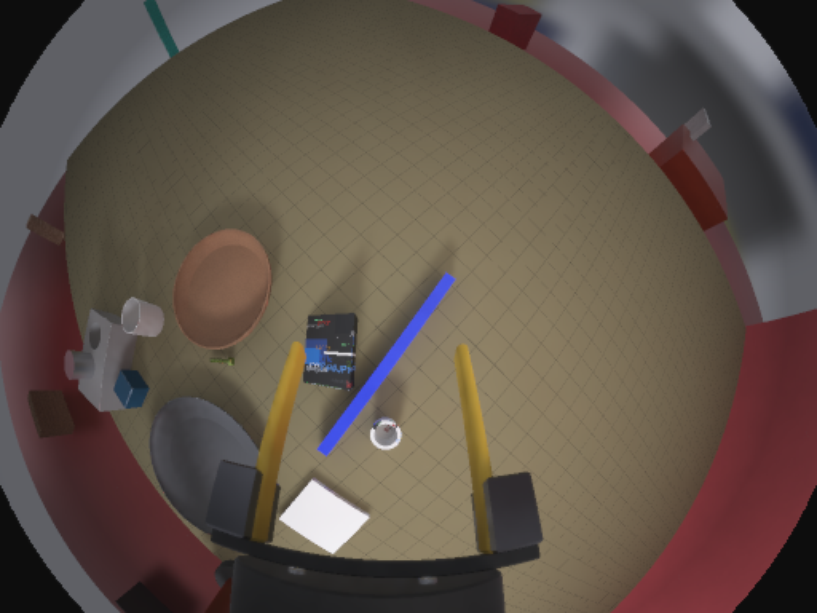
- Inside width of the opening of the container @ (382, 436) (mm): 23
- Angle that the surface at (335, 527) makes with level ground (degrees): 0
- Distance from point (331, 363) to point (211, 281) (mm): 187
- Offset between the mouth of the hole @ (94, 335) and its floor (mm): 21
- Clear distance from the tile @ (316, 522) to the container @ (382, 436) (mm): 83
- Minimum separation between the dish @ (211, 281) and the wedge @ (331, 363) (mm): 47
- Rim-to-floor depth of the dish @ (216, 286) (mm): 18
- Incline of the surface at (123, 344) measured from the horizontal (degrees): 90
